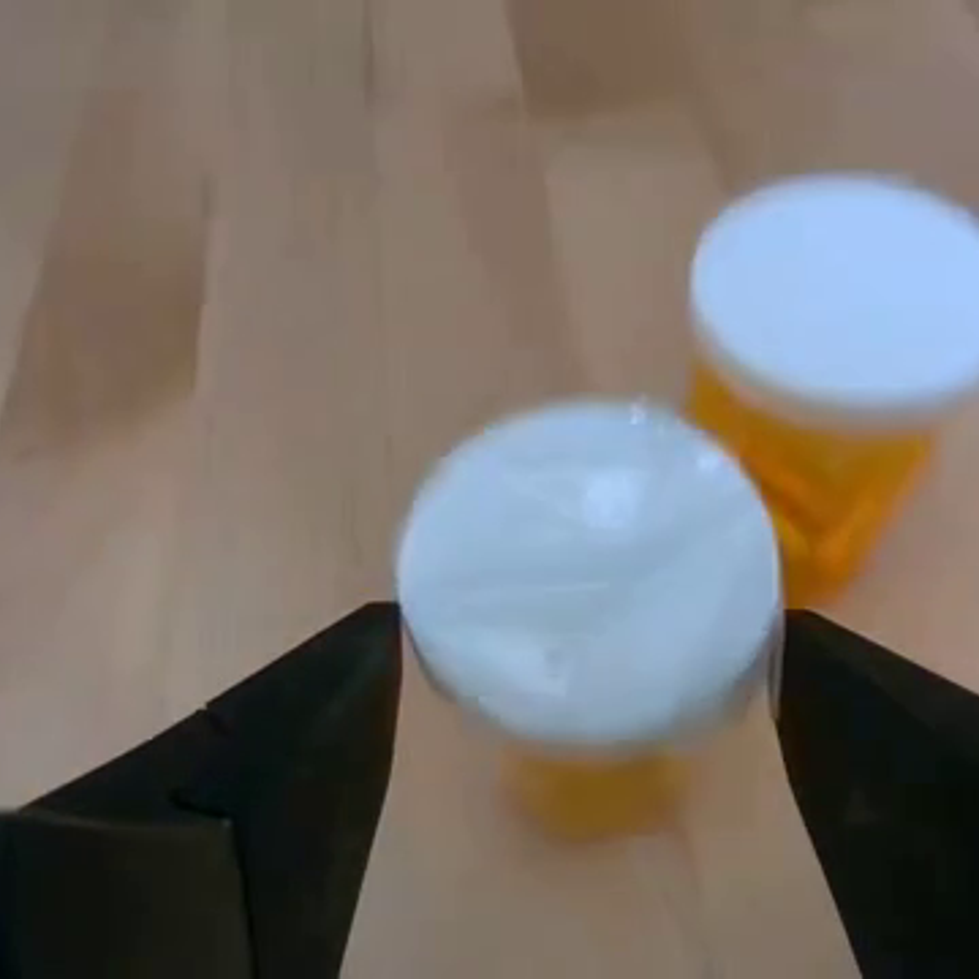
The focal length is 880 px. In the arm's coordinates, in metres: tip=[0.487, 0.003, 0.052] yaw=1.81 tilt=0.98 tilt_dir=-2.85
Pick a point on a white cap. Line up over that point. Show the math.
White cap: pixel (588, 553)
Going straight down, the gripper lands at: (589, 651)
Error right in the image ≈ 0.001 m
Error up in the image ≈ 0.005 m
Image right, in the arm's axes = (cos(yaw), sin(yaw)) = (cos(1.81), sin(1.81)) = (-0.237, 0.972)
Image up, in the arm's axes = (-sin(yaw), cos(yaw)) = (-0.972, -0.237)
Move = error right × image right + error up × image up = 0.001 × (-0.237, 0.972) + 0.005 × (-0.972, -0.237) = (-0.005, 0.000) m
Goal = tip + move = (0.487, 0.003) + (-0.005, 0.000) = (0.482, 0.003) m
Length of the move = √((-0.005)² + 0.000²) = 0.005 m
Lined up before the move (within 0.02 m)? 0.005 < 0.02, so yes
